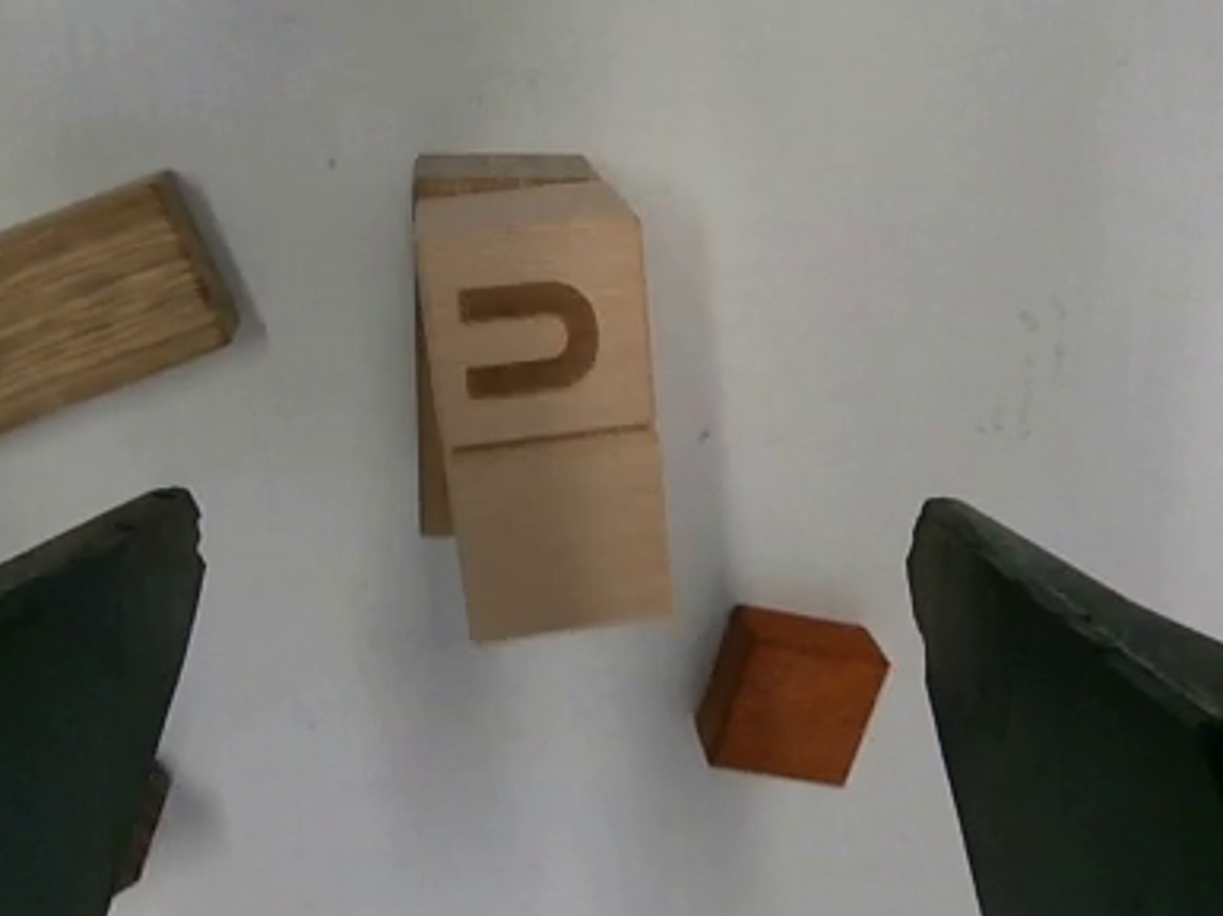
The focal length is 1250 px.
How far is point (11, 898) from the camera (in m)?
0.10
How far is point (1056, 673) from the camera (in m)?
0.10
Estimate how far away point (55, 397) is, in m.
0.21
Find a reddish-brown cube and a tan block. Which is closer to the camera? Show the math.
Reddish-brown cube: pixel (793, 692), depth ≈ 24.1 cm
Tan block: pixel (565, 515), depth ≈ 17.3 cm
Compare the depths: 17.3 < 24.1
Closer to the camera: tan block
